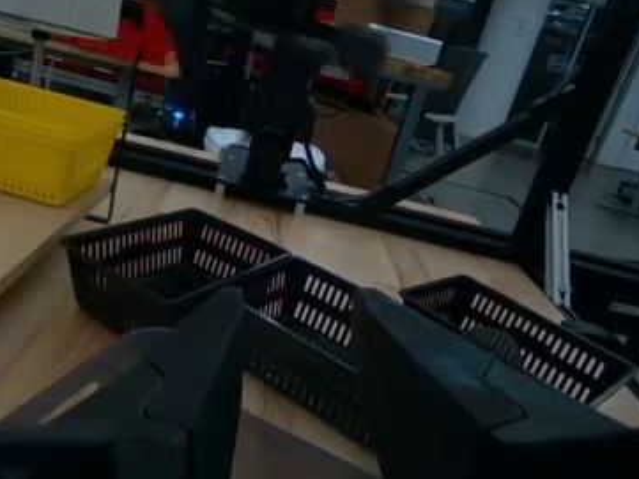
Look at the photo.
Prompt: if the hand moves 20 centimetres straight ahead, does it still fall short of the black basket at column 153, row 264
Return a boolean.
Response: True

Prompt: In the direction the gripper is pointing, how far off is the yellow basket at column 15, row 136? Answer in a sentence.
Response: Projected onto the approach axis, the distance from the fingertips to the yellow basket at column 15, row 136 comes to 36.2 centimetres.

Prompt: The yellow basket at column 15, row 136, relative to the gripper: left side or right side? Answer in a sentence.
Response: Horizontally, the yellow basket at column 15, row 136 is offset from the gripper to the left.

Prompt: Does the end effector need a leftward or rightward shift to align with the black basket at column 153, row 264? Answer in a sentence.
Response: Measured against the claw, the black basket at column 153, row 264 lies left.

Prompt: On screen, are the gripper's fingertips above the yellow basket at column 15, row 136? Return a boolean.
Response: False.

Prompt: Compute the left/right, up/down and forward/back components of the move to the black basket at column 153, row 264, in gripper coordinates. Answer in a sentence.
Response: The TCP reaches the black basket at column 153, row 264 after a tool-frame translation of 10.2 centimetres to the left, 15.8 centimetres down and 37.3 centimetres forward.

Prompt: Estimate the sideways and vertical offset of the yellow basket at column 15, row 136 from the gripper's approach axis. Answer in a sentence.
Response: To line the gripper up with the yellow basket at column 15, row 136 in its own frame, it should move 20.6 centimetres to the left and 4.0 centimetres down.

